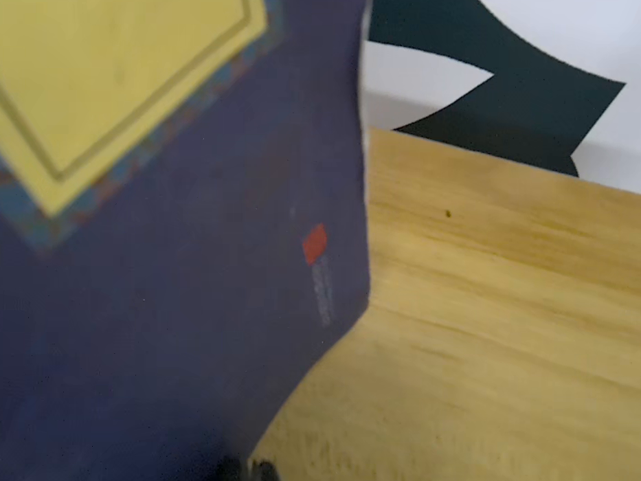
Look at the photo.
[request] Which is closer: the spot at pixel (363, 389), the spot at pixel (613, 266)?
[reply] spot at pixel (363, 389)
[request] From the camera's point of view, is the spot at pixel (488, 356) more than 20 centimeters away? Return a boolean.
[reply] false
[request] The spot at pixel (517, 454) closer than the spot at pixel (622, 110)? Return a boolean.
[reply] true
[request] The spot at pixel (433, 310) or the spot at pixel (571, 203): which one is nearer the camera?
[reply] spot at pixel (433, 310)
